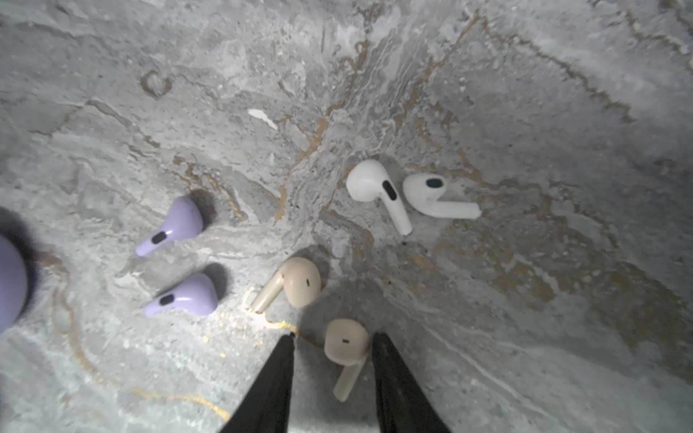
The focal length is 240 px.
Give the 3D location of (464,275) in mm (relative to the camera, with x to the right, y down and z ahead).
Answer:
(54, 25, 101)

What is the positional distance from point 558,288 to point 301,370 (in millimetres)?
111

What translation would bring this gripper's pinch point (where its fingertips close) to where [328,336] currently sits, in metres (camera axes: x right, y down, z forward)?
(-0.001, -0.001, 0.006)

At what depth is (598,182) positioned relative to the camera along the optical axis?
0.322ft

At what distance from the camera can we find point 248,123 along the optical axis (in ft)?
0.349

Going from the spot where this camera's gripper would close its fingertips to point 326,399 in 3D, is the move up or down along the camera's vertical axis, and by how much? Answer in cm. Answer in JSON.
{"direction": "down", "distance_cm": 2.5}

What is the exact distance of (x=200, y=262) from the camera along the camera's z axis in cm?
10.7

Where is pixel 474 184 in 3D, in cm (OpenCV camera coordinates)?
(5.8, -1.0, 10.1)

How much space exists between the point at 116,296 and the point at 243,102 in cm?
9.9

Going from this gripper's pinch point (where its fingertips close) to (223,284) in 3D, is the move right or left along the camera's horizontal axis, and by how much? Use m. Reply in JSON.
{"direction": "left", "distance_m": 0.047}

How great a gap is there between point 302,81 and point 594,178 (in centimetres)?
12.7

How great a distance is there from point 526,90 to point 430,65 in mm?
40

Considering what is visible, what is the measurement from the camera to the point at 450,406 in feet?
0.330

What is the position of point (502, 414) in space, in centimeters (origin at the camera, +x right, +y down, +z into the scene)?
(7.0, 7.9, 9.9)

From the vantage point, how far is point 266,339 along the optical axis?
105 millimetres

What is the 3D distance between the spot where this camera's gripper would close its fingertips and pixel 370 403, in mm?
32

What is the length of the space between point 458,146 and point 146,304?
0.495 ft

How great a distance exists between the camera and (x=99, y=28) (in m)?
0.111

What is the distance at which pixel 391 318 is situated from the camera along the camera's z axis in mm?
102

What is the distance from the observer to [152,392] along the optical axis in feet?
0.352

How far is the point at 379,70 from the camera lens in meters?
0.104

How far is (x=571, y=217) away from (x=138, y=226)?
0.607ft
